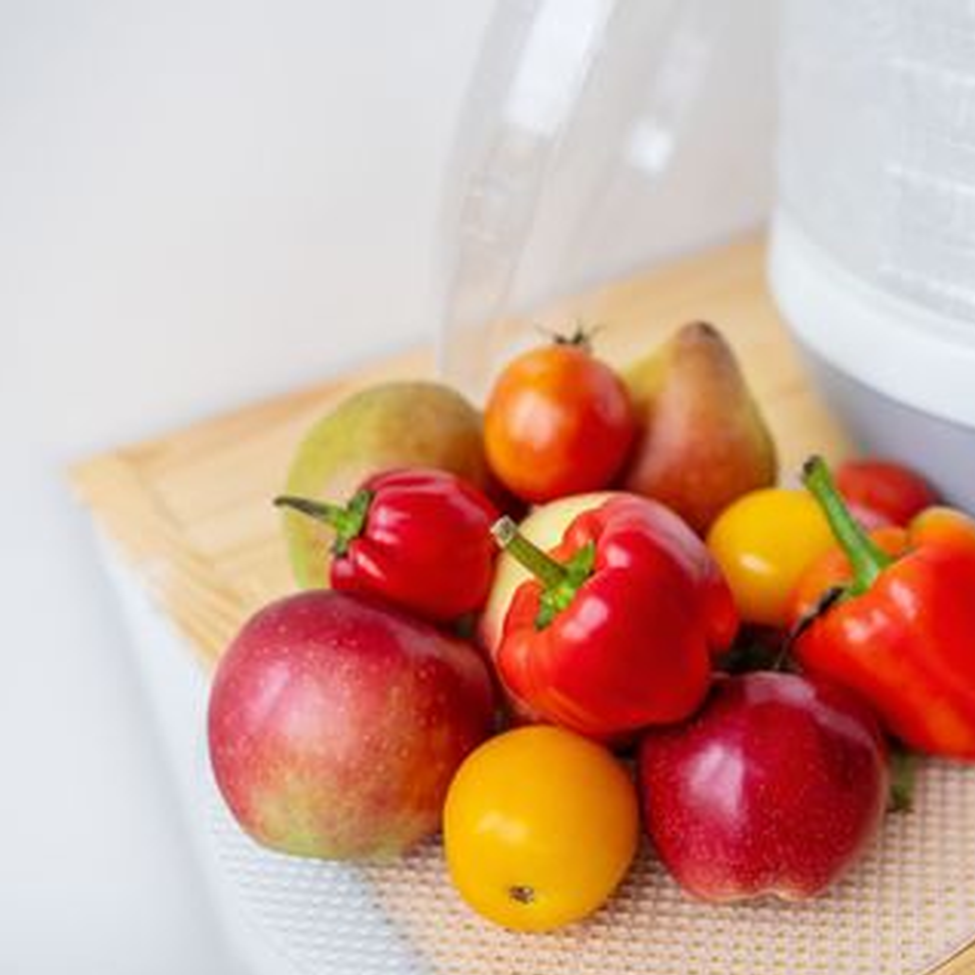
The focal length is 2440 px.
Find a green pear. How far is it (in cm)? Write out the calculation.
Location: (697, 427)
Endpoints: (682, 329), (709, 525)
Size in pixels = √((709 - 682)² + (525 - 329)²) = 198 px
Real size ≈ 6.7 cm
Depth = focal length × real size / size in pixels = 2440 × 6.7 / 198 = 82.6 cm
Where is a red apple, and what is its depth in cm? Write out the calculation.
Location: (344, 725)
Endpoints: (216, 774), (485, 669)
Size in pixels = √((485 - 216)² + (774 - 669)²) = 289 px
Real size ≈ 8.6 cm
Depth = focal length × real size / size in pixels = 2440 × 8.6 / 289 = 72.6 cm
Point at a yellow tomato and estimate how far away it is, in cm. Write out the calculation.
Location: (538, 829)
Endpoints: (501, 921), (577, 737)
Size in pixels = √((577 - 501)² + (921 - 737)²) = 199 px
Real size ≈ 5.8 cm
Depth = focal length × real size / size in pixels = 2440 × 5.8 / 199 = 71.1 cm
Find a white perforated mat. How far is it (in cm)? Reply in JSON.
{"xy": [672, 933], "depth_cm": 71.8}
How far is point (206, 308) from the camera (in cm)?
93.6
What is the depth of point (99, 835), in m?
0.97
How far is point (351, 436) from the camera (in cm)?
81.1
